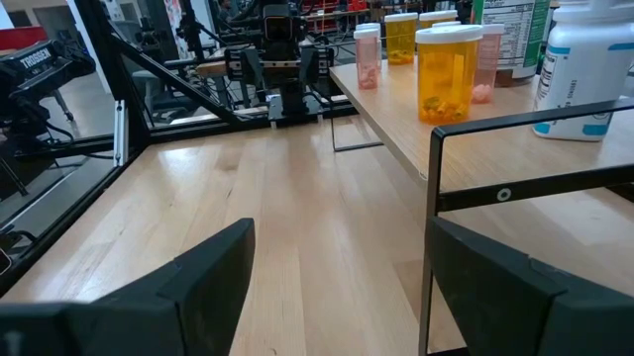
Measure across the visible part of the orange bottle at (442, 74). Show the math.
Real span ≈ 3.8 cm
Edges: (418, 75), (474, 73)
Span in pixels = sqrt((474 - 418)^2 + (75 - 73)^2) = 56 px
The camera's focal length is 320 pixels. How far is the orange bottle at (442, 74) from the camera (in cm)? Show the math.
Distance from the camera = focal length * real span / span in pixels = 320 * 3.8 / 56 = 21.7 cm
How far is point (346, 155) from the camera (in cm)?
55.3
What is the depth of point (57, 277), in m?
0.361
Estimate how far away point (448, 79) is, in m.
0.226
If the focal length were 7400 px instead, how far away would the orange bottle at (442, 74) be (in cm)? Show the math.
Distance from the camera = focal length * real span / span in pixels = 7400 * 3.8 / 56 = 502.1 cm
